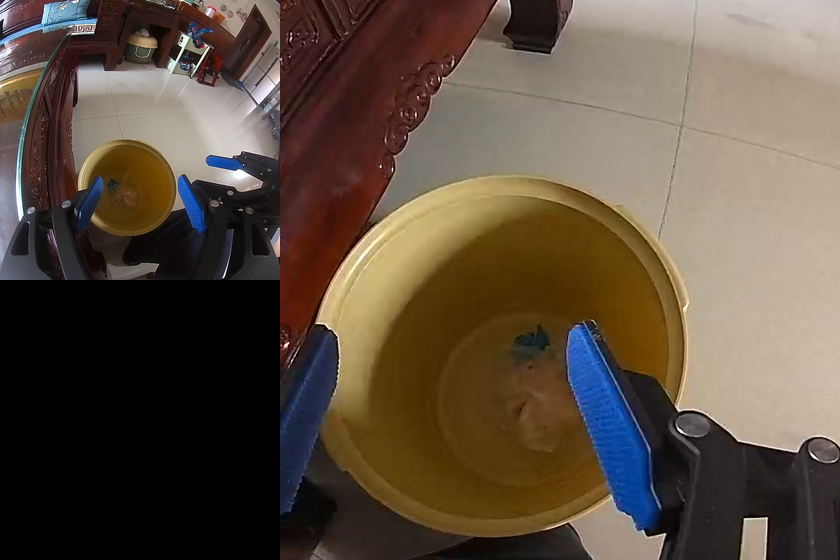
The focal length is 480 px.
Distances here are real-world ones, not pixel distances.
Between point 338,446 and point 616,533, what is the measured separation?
37.6cm

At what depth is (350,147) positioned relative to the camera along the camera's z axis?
1.153 ft

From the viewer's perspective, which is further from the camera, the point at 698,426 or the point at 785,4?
the point at 785,4

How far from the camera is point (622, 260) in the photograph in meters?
0.427

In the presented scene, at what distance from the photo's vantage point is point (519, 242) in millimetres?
500

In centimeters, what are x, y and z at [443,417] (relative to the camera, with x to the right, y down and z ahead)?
(-13.4, 16.9, 55.2)

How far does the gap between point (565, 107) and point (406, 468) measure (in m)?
0.625

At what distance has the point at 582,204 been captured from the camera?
40.8cm

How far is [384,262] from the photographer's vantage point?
0.404 meters

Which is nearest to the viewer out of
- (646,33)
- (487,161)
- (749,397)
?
(749,397)

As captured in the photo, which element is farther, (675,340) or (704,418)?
(675,340)

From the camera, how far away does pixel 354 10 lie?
0.325 meters

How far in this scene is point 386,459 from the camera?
1.123ft

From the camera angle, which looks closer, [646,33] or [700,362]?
[700,362]

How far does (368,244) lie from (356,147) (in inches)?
3.24

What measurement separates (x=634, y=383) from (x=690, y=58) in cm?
86.2

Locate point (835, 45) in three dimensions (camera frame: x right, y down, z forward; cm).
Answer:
(62.7, -45.5, 82.2)

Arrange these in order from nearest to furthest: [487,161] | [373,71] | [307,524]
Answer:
[373,71] → [307,524] → [487,161]

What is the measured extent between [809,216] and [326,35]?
69.9 centimetres

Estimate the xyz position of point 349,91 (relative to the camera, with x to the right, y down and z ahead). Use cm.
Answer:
(-16.6, -15.2, 33.8)

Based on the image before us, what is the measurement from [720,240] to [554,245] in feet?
1.003

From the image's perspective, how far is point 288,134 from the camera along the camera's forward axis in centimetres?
29.7

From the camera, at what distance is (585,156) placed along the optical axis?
2.416 feet
